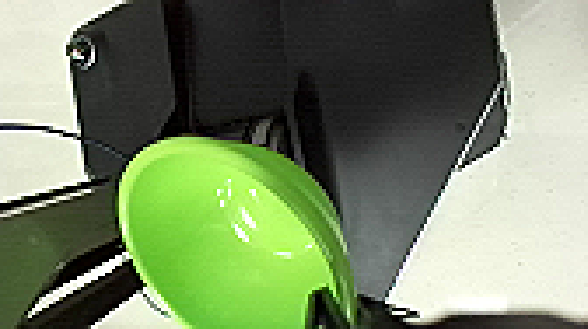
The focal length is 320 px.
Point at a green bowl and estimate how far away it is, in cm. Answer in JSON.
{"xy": [232, 239], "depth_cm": 18.5}
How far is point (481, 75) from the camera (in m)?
0.342
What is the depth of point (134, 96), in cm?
51.6
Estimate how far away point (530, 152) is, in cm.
59.4
